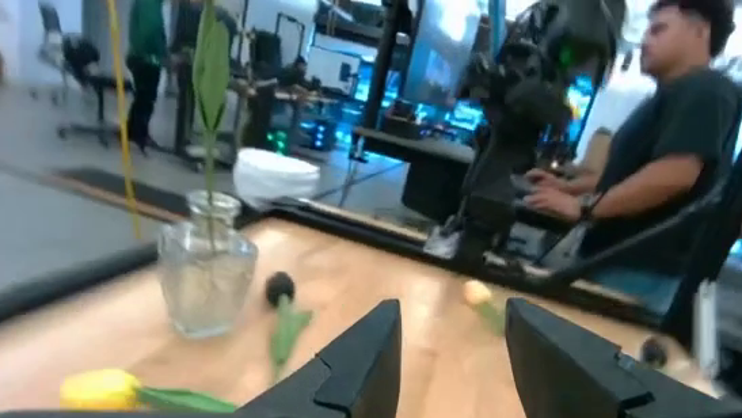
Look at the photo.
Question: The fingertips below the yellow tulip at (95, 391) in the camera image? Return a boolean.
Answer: False.

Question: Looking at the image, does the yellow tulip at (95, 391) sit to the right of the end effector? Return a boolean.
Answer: false

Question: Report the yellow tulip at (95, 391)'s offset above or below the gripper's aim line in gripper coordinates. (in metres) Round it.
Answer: It's 0.13 m down in the gripper's frame.

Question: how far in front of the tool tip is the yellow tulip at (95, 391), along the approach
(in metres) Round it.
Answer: 0.14 m or so.

